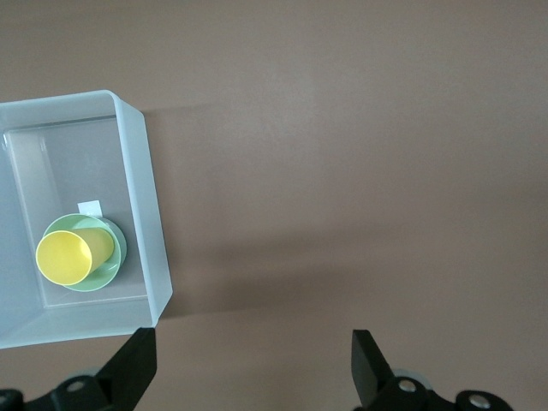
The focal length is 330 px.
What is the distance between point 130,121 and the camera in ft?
1.46

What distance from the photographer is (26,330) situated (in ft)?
1.59

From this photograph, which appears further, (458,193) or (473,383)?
(473,383)

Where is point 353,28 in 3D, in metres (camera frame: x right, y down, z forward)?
(0.113, -0.268, 0.488)

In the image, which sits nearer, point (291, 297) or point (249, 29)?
point (249, 29)

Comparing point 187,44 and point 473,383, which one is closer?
point 187,44

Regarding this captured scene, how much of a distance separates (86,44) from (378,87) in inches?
17.60

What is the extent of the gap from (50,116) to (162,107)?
156 mm

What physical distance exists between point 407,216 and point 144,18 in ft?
1.65

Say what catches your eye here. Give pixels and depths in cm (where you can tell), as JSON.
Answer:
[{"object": "pale green bowl", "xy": [107, 273], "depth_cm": 50.4}, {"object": "clear plastic bin", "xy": [149, 214]}, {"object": "yellow cup", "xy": [72, 254], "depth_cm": 45.3}]

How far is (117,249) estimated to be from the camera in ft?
1.67

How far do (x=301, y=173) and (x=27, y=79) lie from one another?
0.45 m

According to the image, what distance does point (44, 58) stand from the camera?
19.68 inches

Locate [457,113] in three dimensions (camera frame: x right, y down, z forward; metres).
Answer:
(0.276, -0.146, 0.503)

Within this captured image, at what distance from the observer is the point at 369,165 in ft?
1.69

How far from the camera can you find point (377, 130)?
508 millimetres

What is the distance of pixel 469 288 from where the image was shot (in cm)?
54.0

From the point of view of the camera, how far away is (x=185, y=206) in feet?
1.73
